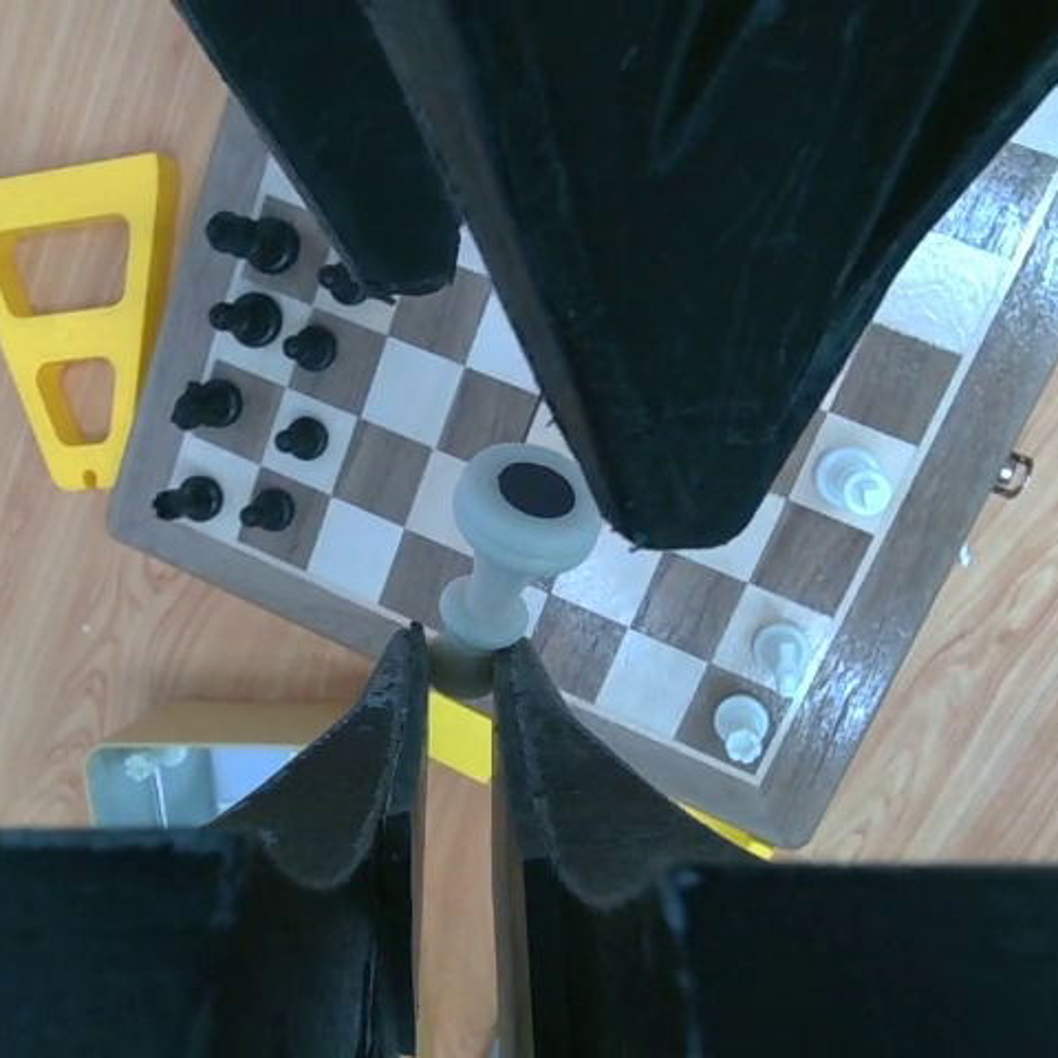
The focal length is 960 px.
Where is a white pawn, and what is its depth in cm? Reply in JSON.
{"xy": [849, 474], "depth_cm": 30.0}
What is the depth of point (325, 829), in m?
0.076
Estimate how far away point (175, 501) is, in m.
0.343
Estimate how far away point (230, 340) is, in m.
0.349
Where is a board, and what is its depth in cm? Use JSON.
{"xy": [646, 622], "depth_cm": 33.0}
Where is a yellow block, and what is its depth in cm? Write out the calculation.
Position in the image: (122, 188)
Endpoints: (59, 170), (114, 481)
Span in pixels = √((114 - 59)² + (481 - 170)²) = 316 px
Physical span ≈ 12.1 cm
Depth = focal length · physical span / span in pixels = 960 · 12.1 / 316 = 36.8 cm
